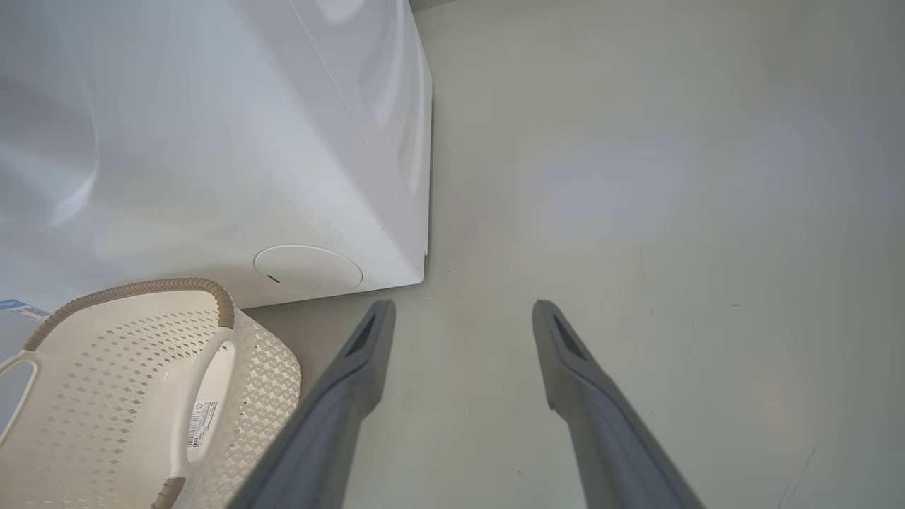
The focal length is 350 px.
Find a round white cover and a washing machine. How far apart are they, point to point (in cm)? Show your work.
Round white cover: at (308, 267), depth ≈ 35.3 cm
Washing machine: at (213, 141), depth ≈ 21.8 cm
Gap across the image ≈ 8.6 cm
Depth gap = 35.3 - 21.8 = 13.5 cm
Distance = √(gap across the image² + depth gap²) = √(8.6² + 13.5²) = 16.0 cm
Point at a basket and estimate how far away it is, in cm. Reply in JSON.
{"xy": [128, 382], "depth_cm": 41.3}
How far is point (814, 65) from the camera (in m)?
0.450
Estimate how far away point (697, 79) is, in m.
0.491
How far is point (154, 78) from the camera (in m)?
0.181
